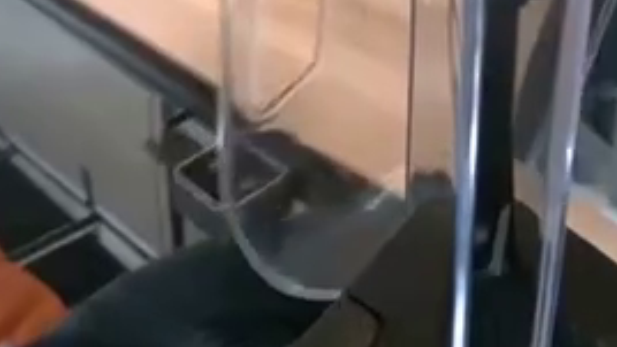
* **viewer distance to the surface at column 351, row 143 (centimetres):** 37
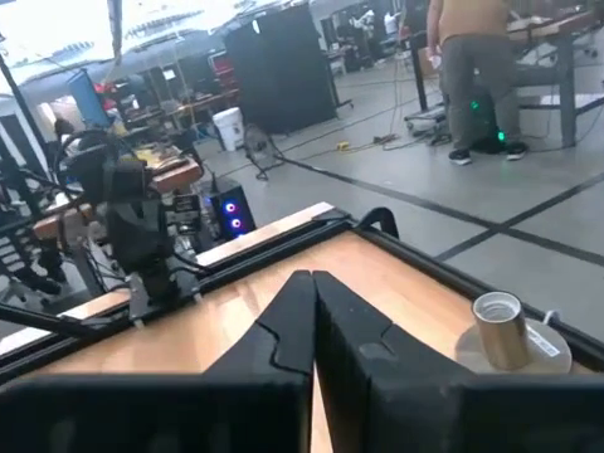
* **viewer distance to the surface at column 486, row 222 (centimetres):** 231
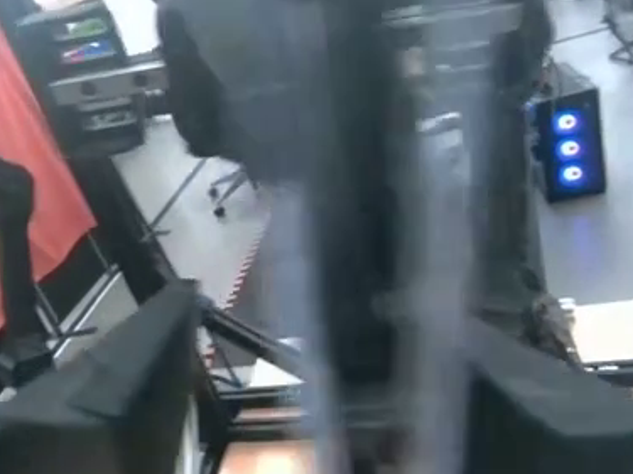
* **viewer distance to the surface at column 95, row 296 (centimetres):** 271
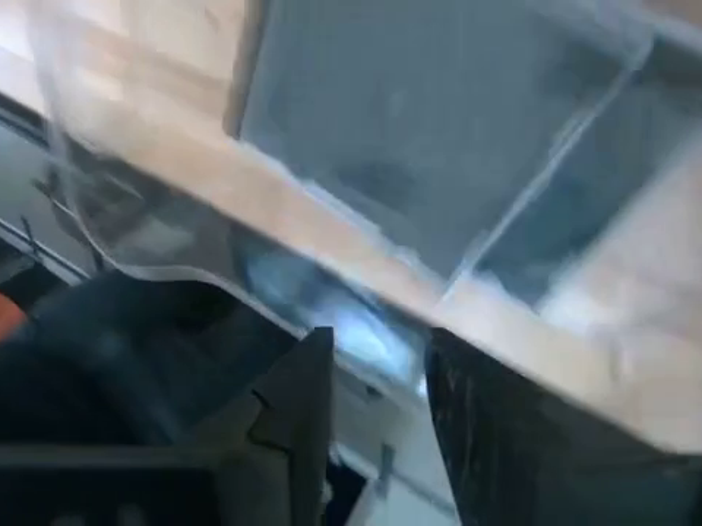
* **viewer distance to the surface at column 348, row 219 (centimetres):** 27
